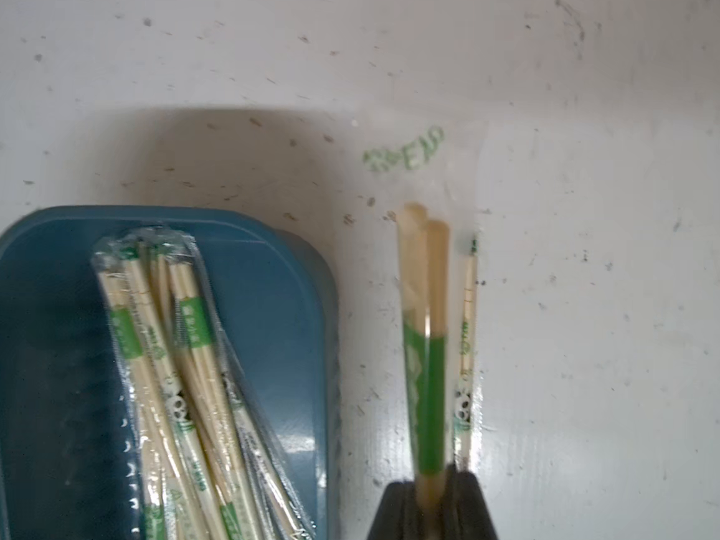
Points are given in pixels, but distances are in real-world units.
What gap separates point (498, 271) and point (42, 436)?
0.851ft

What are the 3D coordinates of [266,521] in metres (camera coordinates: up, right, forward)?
(-0.146, -0.055, 0.272)

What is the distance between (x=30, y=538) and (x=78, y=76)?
236 millimetres

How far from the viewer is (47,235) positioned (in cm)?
22.1

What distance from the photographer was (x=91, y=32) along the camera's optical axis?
0.264 metres

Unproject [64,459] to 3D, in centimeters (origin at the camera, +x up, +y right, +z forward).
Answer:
(-9.9, -16.0, 26.1)

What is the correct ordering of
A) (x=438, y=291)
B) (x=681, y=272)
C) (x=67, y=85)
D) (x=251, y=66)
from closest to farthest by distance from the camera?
(x=438, y=291) < (x=681, y=272) < (x=251, y=66) < (x=67, y=85)

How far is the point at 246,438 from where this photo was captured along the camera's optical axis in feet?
0.883

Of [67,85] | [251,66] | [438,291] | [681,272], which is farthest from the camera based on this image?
[67,85]

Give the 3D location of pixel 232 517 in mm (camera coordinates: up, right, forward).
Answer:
(-145, -77, 277)

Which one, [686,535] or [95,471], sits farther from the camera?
[95,471]

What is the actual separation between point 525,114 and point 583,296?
3.92 inches

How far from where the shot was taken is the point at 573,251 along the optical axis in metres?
0.218

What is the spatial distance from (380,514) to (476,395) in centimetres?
16.9

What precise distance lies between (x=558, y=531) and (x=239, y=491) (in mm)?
194

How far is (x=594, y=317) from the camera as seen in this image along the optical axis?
0.219m

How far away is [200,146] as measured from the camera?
0.257 metres

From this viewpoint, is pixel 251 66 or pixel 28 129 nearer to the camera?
pixel 251 66

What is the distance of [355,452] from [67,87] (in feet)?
0.858

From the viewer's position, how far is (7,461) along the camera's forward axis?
23.9cm

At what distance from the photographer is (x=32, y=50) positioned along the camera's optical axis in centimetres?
27.3

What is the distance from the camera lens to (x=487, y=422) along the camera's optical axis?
0.782ft

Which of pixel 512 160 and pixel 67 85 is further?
pixel 67 85
